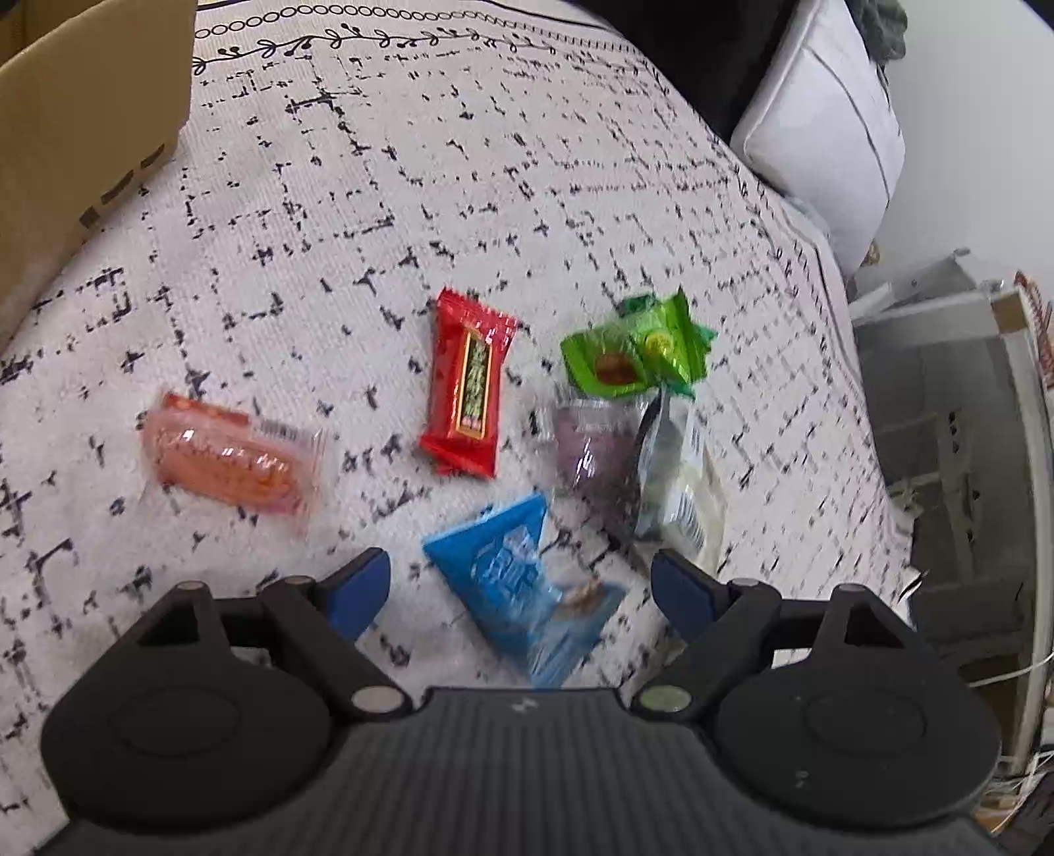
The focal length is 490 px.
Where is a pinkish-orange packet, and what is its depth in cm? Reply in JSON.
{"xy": [230, 461], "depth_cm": 12.0}
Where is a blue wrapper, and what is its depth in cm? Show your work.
Position in the image: (527, 585)
Edges: (473, 522), (589, 652)
Size in pixels = √((589 − 473)² + (652 − 522)²) = 174 px
Real size ≈ 5.8 cm
Depth = focal length × real size ÷ size in pixels = 490 × 5.8 ÷ 174 = 16.3 cm
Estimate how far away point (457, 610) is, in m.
0.159
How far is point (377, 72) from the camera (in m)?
0.207
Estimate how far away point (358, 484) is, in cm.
15.7
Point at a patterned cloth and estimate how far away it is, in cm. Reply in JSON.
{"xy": [409, 164], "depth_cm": 20.2}
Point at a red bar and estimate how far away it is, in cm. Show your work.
Position in the image: (468, 389)
Edges: (431, 379), (500, 389)
Size in pixels = √((500 − 431)² + (389 − 379)²) = 70 px
Real size ≈ 2.6 cm
Depth = focal length × real size ÷ size in pixels = 490 × 2.6 ÷ 70 = 18.2 cm
